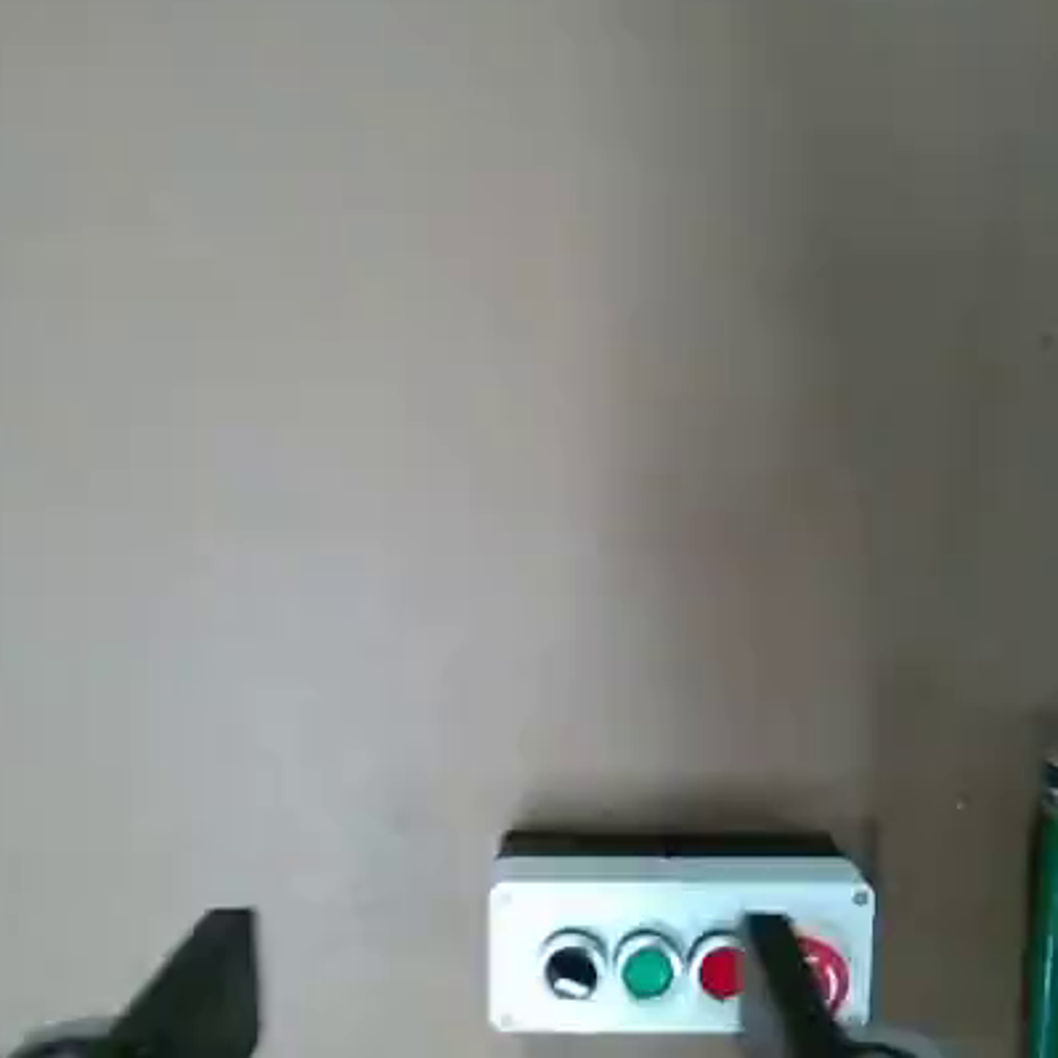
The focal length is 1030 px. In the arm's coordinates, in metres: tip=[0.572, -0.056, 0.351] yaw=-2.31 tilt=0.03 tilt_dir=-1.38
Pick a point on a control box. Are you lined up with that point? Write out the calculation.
Control box: at (680, 926)
Where the gripper would land: (539, 643)
Gap right in the picture ≈ 0.062 m
Gap up in the picture ≈ -0.119 m
Picture right, in the arm's axes = (cos(yaw), sin(yaw)) = (cos(-2.31), sin(-2.31)) = (-0.674, -0.739)
Picture up, in the arm's axes = (-sin(yaw), cos(yaw)) = (0.739, -0.674)
Move = gap right * picture right + gap up * picture up = 0.062 * (-0.674, -0.739) + (-0.119) * (0.739, -0.674) = (-0.130, 0.034) m
Target = tip + move = (0.572, -0.056) + (-0.130, 0.034) = (0.442, -0.022) m
Length of the move = sqrt((-0.130)^2 + 0.034^2) = 0.134 m
Lined up (within 0.02 m)? 0.134 >= 0.02, so no
